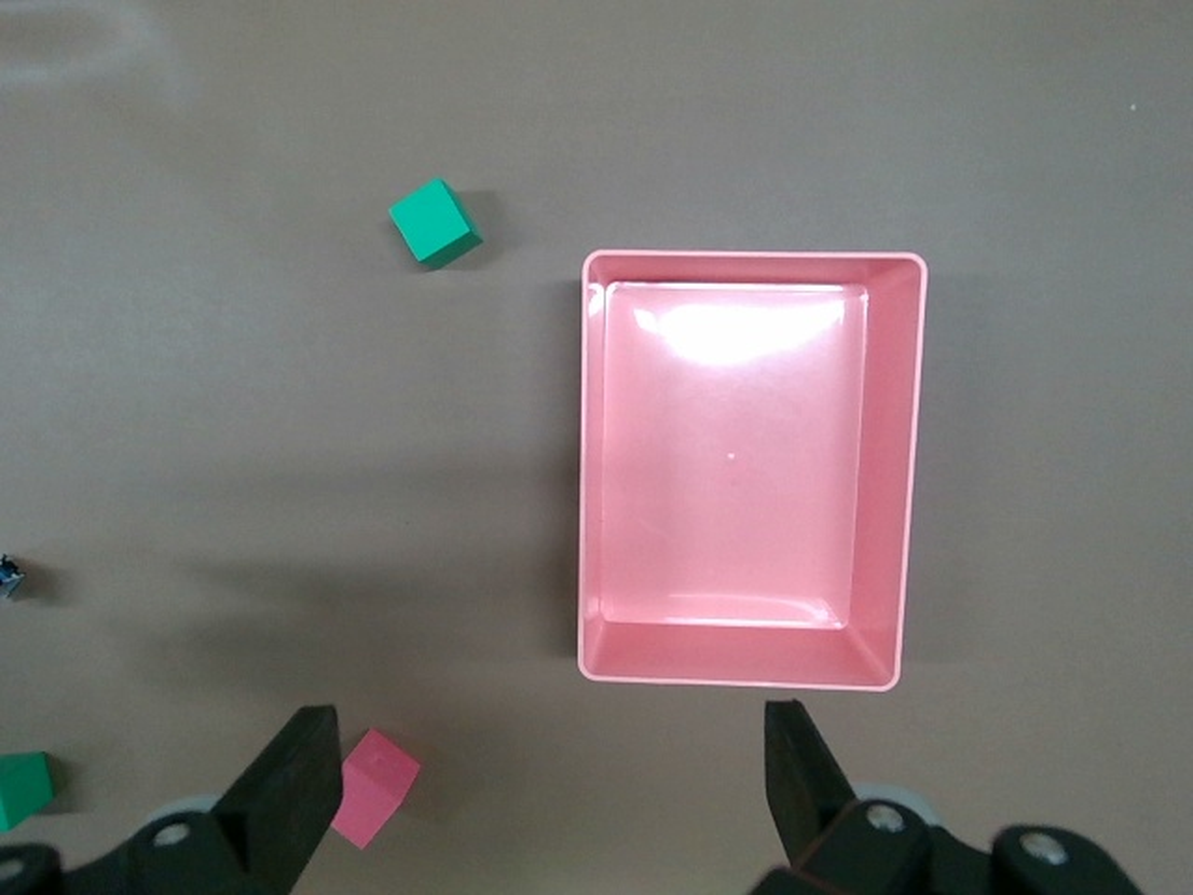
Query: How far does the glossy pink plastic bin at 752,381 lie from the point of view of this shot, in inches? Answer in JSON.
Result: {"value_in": 24}
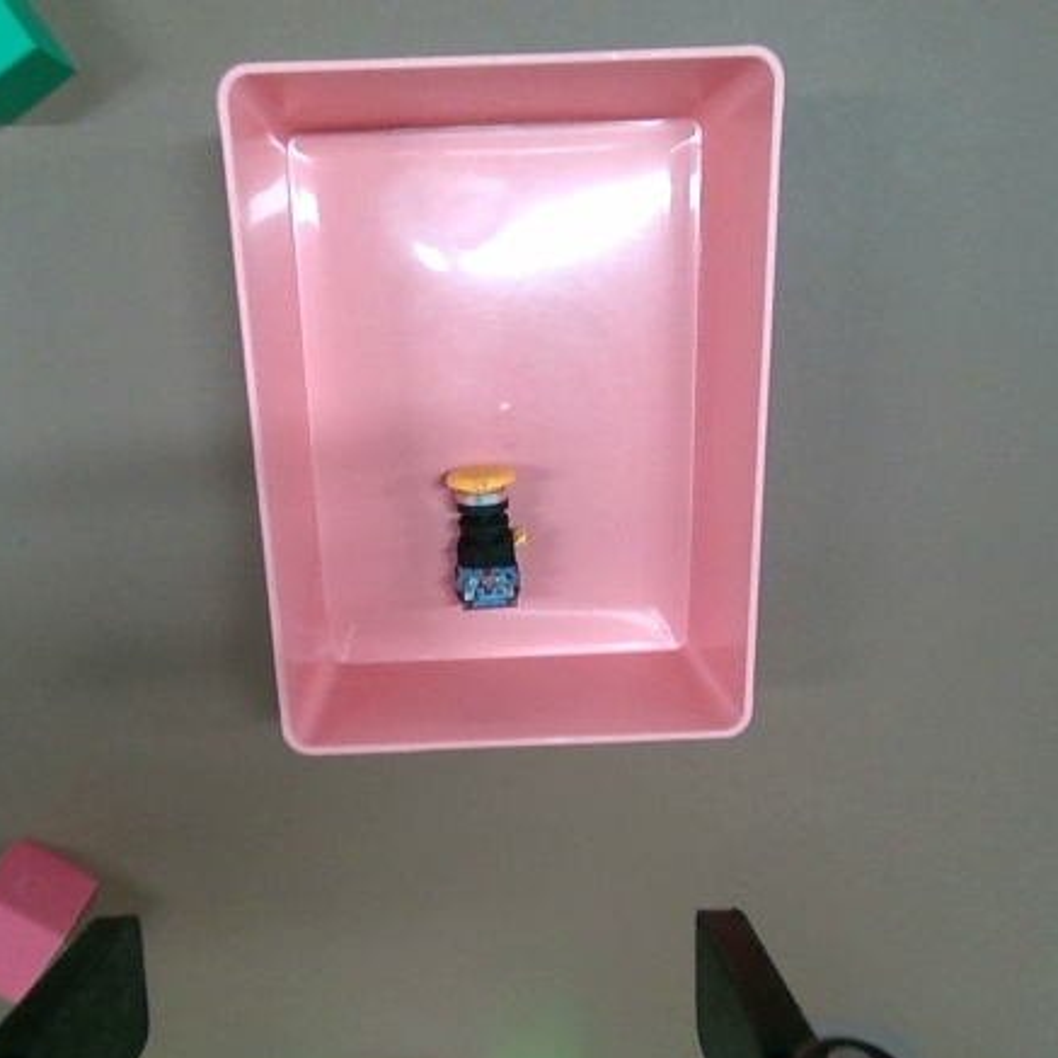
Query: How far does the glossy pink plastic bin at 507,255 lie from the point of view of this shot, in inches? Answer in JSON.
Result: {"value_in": 20}
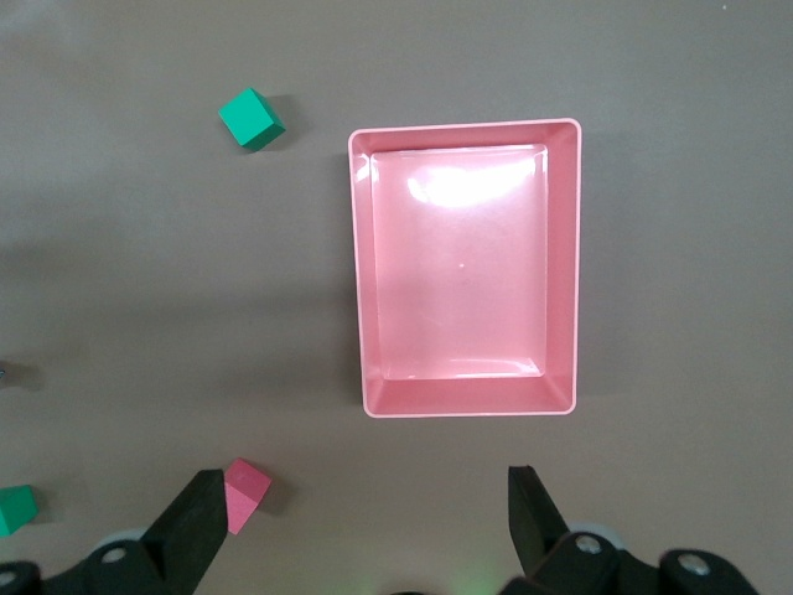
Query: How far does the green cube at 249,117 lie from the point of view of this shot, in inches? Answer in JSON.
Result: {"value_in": 22}
